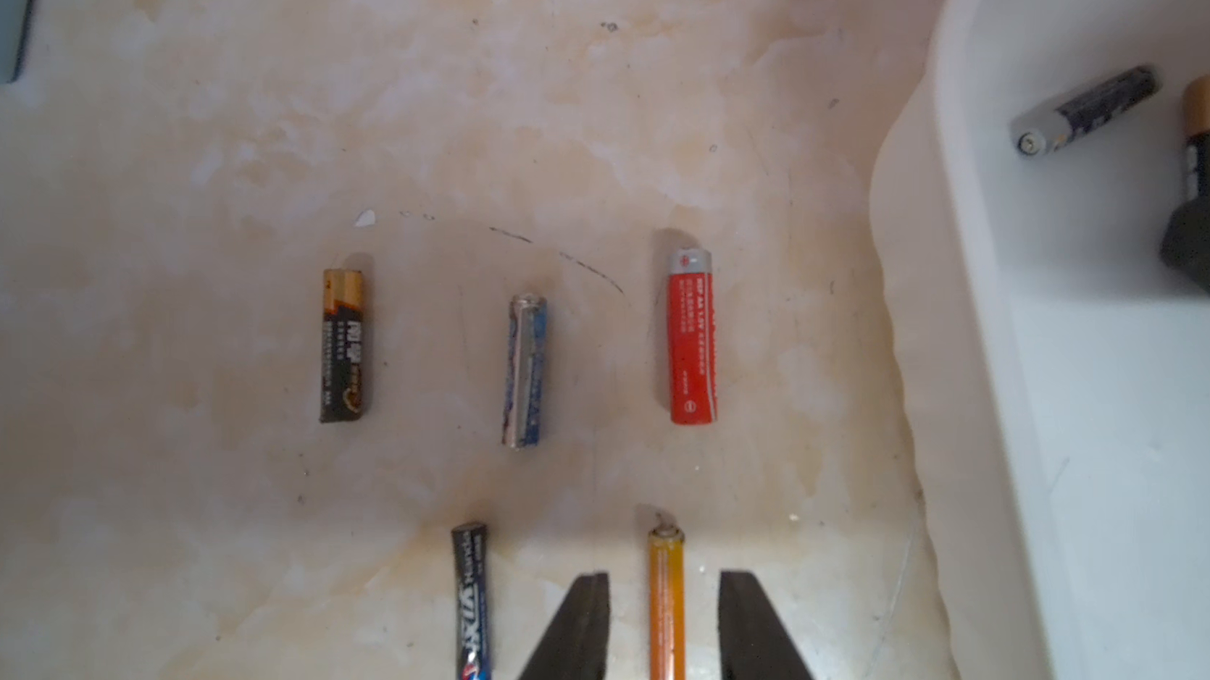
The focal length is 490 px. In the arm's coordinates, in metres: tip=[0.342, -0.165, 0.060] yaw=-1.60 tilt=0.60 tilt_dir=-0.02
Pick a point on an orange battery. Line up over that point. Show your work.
Orange battery: pixel (664, 538)
Where the gripper would land: (659, 534)
Gap right in the picture ≈ 0.001 m
Gap up in the picture ≈ 0.000 m
Picture right, in the arm's axes = (cos(yaw), sin(yaw)) = (cos(-1.60), sin(-1.60)) = (-0.029, -1.000)
Picture up, in the arm's axes = (-sin(yaw), cos(yaw)) = (1.000, -0.029)
Move = gap right × picture right + gap up × picture up = 0.001 × (-0.029, -1.000) + 0.000 × (1.000, -0.029) = (0.000, -0.001) m
Target = tip + move = (0.342, -0.165) + (0.000, -0.001) = (0.342, -0.166) m
Length of the move = √(0.000² + (-0.001)²) = 0.001 m
Already lined up (within 0.02 m)? 0.001 < 0.02, so yes
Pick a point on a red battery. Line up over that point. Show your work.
Red battery: pixel (688, 282)
Where the gripper would land: (659, 534)
Gap right in the picture ≈ 0.009 m
Gap up in the picture ≈ 0.067 m
Picture right, in the arm's axes = (cos(yaw), sin(yaw)) = (cos(-1.60), sin(-1.60)) = (-0.029, -1.000)
Picture up, in the arm's axes = (-sin(yaw), cos(yaw)) = (1.000, -0.029)
Move = gap right × picture right + gap up × picture up = 0.009 × (-0.029, -1.000) + 0.067 × (1.000, -0.029) = (0.067, -0.011) m
Target = tip + move = (0.342, -0.165) + (0.067, -0.011) = (0.409, -0.176) m
Length of the move = √(0.067² + (-0.011)²) = 0.068 m
Already lined up (within 0.02 m)? 0.068 ≥ 0.02, so no
